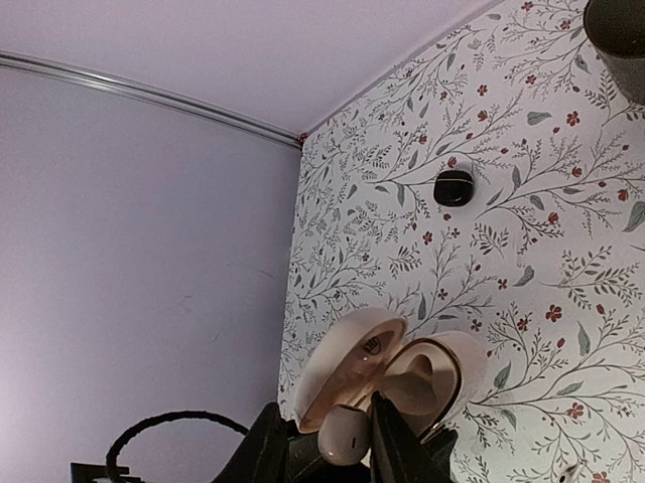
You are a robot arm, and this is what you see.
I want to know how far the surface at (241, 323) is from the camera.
75.7 centimetres or so.
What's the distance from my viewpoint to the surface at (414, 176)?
I'd say 47.8 centimetres.
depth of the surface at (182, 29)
The camera is 52.2 centimetres from the surface at (182, 29).
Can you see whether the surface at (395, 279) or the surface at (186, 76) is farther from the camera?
That's the surface at (186, 76).
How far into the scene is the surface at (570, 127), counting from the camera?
Somewhere near 28.1 centimetres.
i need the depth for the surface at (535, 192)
It's roughly 31.2 centimetres from the lens.
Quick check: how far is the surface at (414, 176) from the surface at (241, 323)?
It comes to 50.9 centimetres.
